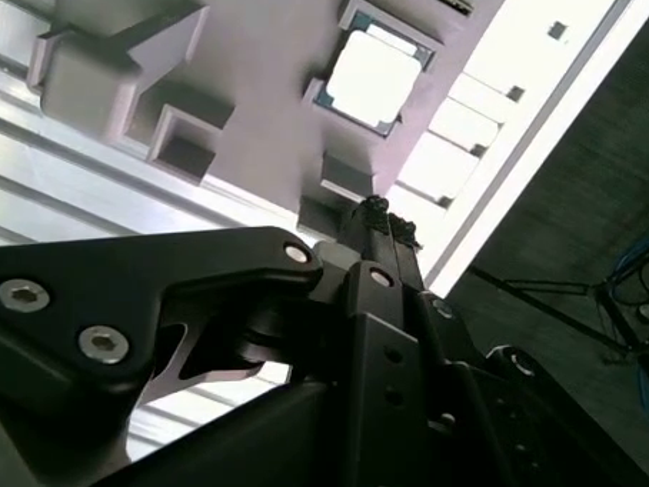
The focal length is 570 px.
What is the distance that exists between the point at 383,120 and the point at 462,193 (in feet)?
0.266

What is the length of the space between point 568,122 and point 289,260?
0.291 m

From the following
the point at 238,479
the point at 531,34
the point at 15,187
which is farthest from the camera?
the point at 15,187

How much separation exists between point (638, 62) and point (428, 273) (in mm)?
962

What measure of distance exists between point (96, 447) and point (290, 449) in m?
0.025

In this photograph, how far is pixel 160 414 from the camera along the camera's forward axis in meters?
0.484

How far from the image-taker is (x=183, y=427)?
19.27 inches

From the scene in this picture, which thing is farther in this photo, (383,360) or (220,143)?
(220,143)

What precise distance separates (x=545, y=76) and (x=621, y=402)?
1.494 meters

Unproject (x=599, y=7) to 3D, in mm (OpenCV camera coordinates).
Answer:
(152, -130, 315)

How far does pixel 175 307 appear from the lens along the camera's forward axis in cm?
9.2

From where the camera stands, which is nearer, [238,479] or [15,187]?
[238,479]

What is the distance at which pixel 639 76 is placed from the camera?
1121 millimetres

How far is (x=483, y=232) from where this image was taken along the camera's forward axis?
38.6 centimetres

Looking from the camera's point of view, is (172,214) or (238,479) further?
(172,214)

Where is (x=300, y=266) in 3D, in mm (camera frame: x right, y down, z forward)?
(-5, 5, 111)

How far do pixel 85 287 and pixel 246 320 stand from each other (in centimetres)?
3.4

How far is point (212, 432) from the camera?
72 millimetres

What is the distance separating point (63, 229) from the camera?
0.397 metres

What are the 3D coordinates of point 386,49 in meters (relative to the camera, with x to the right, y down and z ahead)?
(0.033, -0.104, 0.309)

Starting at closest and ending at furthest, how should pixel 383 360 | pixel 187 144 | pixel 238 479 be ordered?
pixel 238 479, pixel 383 360, pixel 187 144

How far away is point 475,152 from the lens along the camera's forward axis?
14.19 inches

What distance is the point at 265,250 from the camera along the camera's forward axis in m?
0.111
